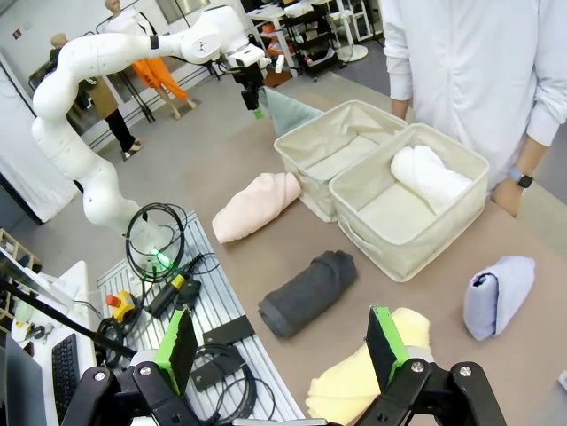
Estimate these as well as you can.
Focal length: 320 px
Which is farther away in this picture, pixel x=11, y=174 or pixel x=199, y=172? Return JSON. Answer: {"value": "pixel x=11, y=174"}
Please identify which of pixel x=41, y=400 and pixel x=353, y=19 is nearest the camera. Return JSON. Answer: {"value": "pixel x=41, y=400"}
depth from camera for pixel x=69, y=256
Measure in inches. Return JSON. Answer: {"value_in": 102.3}
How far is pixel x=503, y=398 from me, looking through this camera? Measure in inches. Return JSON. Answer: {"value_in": 15.5}
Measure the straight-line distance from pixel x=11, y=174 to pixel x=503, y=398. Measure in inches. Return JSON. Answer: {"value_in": 175.1}
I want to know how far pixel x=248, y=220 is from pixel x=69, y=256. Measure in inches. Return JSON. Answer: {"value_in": 107.1}
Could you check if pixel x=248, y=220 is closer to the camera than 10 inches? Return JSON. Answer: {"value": false}
